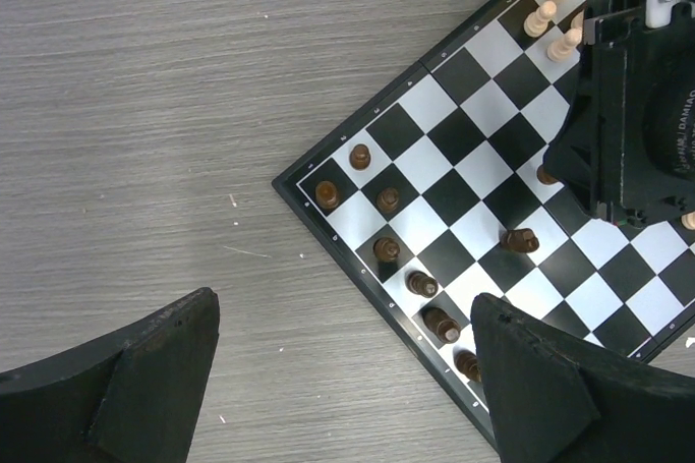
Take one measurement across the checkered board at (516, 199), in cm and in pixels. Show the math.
Real size ~ 27.7 cm
Opposite edges: (407, 70), (650, 358)
Apparent size = sqrt((650 - 407)**2 + (358 - 70)**2) = 377 px
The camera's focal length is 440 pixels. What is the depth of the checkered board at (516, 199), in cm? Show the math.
Distance = focal length * real size / apparent size = 440 * 27.7 / 377 = 32.3 cm
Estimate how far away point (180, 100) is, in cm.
33.6
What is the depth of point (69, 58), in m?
0.34
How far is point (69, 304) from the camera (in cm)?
33.3
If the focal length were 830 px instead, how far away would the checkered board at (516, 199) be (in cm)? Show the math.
Distance = focal length * real size / apparent size = 830 * 27.7 / 377 = 61.0 cm
